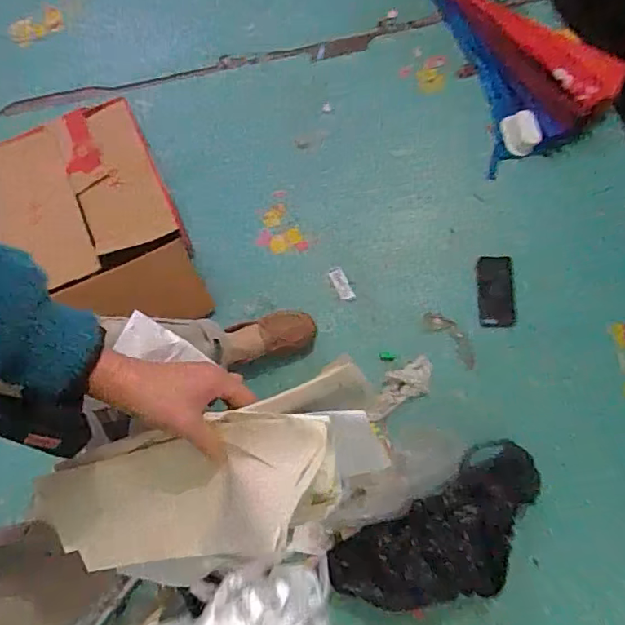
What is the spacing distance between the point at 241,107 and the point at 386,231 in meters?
0.461

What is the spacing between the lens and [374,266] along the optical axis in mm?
1134

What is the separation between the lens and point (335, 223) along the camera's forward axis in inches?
46.04

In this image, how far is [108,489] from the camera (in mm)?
457

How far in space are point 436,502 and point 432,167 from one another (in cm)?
70.8

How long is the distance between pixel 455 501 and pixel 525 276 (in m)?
0.484

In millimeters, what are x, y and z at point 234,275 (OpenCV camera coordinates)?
(-177, -84, 1179)

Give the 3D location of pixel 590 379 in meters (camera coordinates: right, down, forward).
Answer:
(0.556, 0.135, 1.039)

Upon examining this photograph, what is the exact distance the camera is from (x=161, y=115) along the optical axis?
122.6cm

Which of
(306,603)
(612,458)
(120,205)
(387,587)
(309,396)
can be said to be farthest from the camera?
(120,205)

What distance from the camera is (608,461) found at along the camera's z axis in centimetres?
102.2

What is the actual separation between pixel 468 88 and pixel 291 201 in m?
0.474

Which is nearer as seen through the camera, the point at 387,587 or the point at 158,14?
the point at 387,587

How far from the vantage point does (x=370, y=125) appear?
1199 mm

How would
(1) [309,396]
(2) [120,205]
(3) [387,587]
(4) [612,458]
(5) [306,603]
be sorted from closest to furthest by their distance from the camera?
(5) [306,603], (1) [309,396], (3) [387,587], (4) [612,458], (2) [120,205]

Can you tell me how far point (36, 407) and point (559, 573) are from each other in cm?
101.6

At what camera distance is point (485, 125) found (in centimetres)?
114.8

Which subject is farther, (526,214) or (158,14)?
(158,14)

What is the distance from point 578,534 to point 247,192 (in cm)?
100.3

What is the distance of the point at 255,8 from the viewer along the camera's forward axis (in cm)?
130.0

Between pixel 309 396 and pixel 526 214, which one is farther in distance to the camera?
pixel 526 214

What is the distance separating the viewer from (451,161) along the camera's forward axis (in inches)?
45.60

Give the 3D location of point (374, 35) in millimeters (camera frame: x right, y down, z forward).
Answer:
(148, -666, 1247)
